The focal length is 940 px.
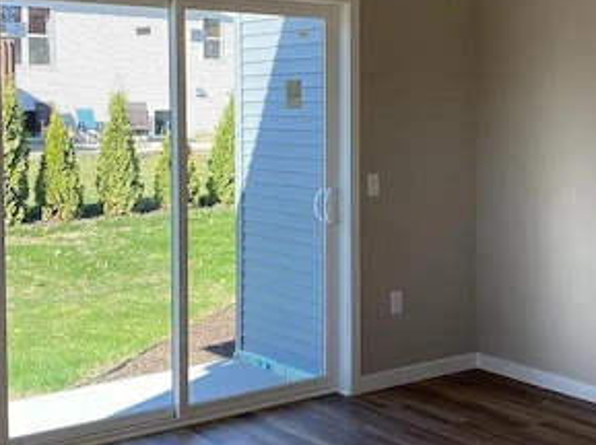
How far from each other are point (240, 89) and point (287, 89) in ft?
0.91

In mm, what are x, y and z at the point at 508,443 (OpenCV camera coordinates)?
(962, 1007, 4323)

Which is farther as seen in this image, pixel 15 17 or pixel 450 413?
pixel 450 413

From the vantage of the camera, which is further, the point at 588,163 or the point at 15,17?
the point at 588,163

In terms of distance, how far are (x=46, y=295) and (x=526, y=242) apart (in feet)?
8.43

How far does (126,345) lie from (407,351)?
64.4 inches

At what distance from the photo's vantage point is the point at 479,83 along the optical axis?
17.7 feet

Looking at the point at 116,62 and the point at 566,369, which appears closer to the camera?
the point at 116,62

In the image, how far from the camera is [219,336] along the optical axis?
15.8 feet

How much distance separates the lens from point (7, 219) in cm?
405

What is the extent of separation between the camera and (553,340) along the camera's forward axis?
16.7 feet

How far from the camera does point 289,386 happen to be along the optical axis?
197 inches

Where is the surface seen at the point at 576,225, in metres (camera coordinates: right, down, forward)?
(1.47, 0.02, 4.91)

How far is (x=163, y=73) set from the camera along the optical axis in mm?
4411

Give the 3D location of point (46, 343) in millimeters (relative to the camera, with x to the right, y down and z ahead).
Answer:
(-1096, 522, 4261)

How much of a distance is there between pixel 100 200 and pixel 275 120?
1.04 meters

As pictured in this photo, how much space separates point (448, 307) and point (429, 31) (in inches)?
62.7

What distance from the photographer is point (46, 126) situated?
4.13 metres

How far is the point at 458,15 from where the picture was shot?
530cm

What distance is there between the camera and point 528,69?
200 inches

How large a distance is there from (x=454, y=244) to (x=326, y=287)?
87 cm
